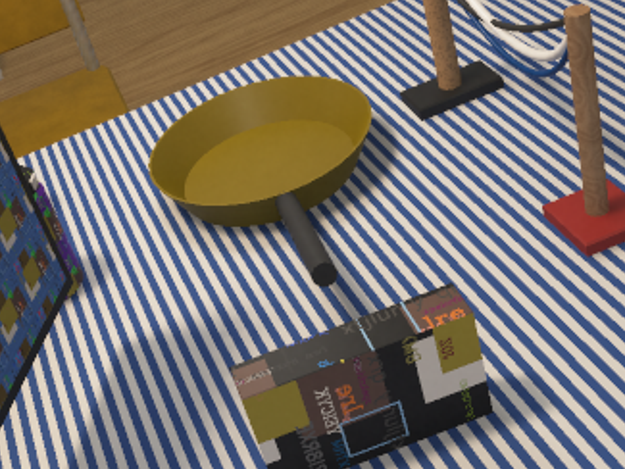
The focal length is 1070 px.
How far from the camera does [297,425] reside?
74.9 cm

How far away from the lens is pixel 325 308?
0.936m

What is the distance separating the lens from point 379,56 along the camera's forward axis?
4.200 ft

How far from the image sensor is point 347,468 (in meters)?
0.785

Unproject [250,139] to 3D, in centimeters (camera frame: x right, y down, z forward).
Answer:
(-6.9, -10.6, 119.0)

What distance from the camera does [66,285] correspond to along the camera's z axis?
2.941ft

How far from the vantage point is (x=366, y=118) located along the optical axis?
1099 mm

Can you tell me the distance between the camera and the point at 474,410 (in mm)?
791

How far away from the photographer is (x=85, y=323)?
0.997 meters

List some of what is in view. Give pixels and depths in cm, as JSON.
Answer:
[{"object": "box", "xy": [364, 387], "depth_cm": 74.8}, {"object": "pan", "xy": [266, 156], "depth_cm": 115.3}]
